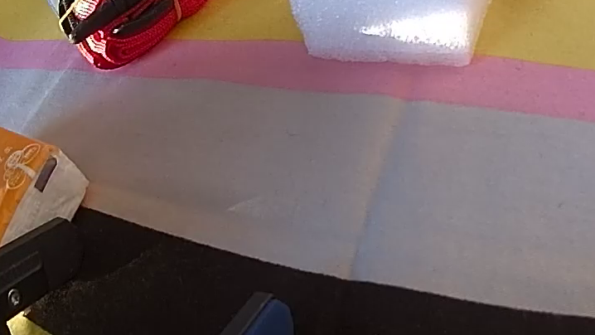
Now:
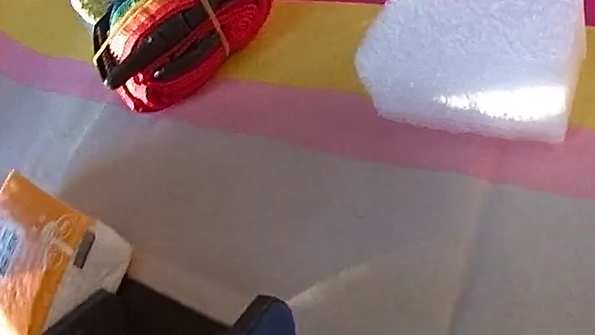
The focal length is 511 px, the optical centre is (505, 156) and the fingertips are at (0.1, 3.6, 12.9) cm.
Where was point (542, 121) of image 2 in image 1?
[448, 44]
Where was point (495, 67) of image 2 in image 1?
out of view
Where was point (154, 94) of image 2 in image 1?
[113, 49]
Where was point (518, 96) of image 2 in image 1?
[427, 21]
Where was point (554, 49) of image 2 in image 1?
out of view
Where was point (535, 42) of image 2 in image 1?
out of view
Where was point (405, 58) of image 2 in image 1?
out of view
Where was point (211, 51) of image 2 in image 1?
[165, 13]
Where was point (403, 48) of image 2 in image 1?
out of view
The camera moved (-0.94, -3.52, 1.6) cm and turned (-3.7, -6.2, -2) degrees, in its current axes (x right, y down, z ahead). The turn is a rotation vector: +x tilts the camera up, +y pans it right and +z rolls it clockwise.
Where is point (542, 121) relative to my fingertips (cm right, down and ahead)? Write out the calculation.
Same point in image 1: (448, 44)
Lens distortion: small
With the camera's turn undone = (448, 44) rotated by (3.7, 6.2, 2) degrees = (508, 9)
Disparity in y = 9 - 121 = -112 px
Pixels from centre = 9 - 156 = -147 px
Depth = (focal length * move down - pixels from centre * move ahead) / disparity = (511 * (-3.52) - (-147) * 1.6) / (-112) = (-1798.72 - (-235.2)) / (-112) = -1563.52 / (-112) = 14.0 cm
Right of the camera = (x - centre x) * depth / focal length = (542 - 505) * 14.0 / 511 = 1.0 cm
Down from the camera = (y - centre y) * depth / focal length = (121 - 156) * 14.0 / 511 = -1.0 cm
Offset = (right, down, depth) - fingertips = (1.0, -1.0, 14.0) - (0.1, 3.6, 12.9) = (0.9, -4.6, 1.1) cm
Would closing now pinch that exact spot? no
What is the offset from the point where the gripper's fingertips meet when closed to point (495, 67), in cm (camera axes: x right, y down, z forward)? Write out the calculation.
Same point in image 1: out of view, so can't triangulate
Depth ~ 12.9 cm
Right of the camera = (x - centre x) * depth / focal length = (495 - 505) * 12.9 / 511 = -0.3 cm
Down from the camera = (y - centre y) * depth / focal length = (67 - 156) * 12.9 / 511 = -2.2 cm
Offset = (right, down, depth) - fingertips = (-0.3, -2.2, 12.9) - (0.1, 3.6, 12.9) = (-0.4, -5.8, 0.0) cm
Would closing now pinch that exact spot? no
